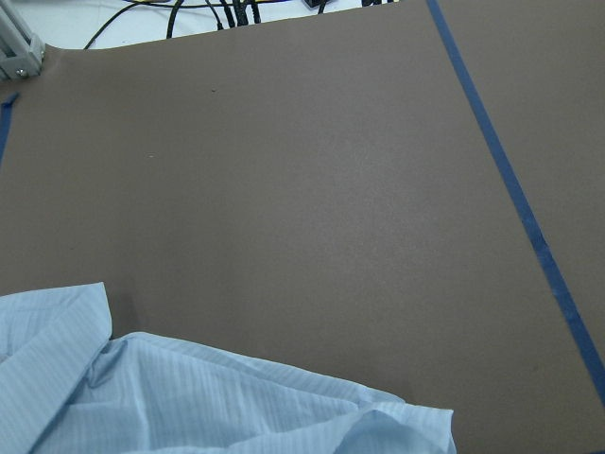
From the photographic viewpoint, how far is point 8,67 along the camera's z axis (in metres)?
0.388

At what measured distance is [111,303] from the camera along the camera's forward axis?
29.7 cm

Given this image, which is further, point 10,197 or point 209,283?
point 10,197

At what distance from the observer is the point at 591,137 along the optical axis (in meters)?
0.334

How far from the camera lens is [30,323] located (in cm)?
29.4

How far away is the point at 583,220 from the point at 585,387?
0.113m

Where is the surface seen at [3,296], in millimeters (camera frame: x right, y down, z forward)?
(-210, 50, 304)

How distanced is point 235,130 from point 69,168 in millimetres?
138

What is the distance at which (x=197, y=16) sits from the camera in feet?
1.970

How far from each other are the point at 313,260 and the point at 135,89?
0.768ft

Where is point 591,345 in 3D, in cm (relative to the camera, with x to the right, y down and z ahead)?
(17.3, 7.2, 26.1)

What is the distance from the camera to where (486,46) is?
15.27 inches

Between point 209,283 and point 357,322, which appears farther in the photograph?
point 209,283

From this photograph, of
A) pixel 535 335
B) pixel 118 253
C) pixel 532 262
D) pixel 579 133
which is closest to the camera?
pixel 535 335

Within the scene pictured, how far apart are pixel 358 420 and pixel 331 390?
0.078 feet

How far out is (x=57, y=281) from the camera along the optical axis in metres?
0.307

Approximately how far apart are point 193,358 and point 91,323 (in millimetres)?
76

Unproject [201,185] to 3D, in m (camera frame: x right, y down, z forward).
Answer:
(-0.079, -0.031, 0.338)

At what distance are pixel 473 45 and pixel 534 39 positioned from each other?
5.5 cm

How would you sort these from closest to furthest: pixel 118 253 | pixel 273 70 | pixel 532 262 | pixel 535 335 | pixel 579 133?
pixel 535 335 → pixel 532 262 → pixel 118 253 → pixel 579 133 → pixel 273 70

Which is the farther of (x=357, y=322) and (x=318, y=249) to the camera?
(x=318, y=249)

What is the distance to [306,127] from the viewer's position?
358mm

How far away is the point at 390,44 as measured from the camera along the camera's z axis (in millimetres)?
398
